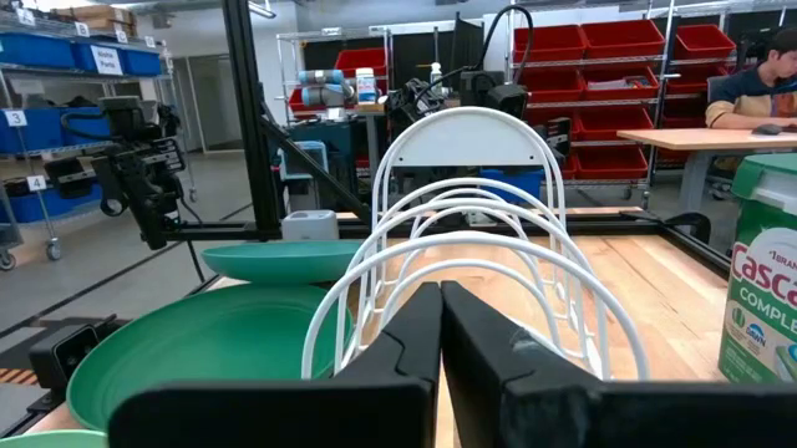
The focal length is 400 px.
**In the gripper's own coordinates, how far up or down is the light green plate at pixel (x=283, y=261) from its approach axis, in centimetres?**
Down: 15.5 cm

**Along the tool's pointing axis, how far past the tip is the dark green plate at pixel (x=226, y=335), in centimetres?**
29.5 cm

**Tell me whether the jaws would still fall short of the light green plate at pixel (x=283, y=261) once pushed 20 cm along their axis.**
Yes

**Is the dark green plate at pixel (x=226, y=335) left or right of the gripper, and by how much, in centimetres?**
Left: 21.4 cm

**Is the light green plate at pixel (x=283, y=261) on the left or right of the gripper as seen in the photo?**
Left

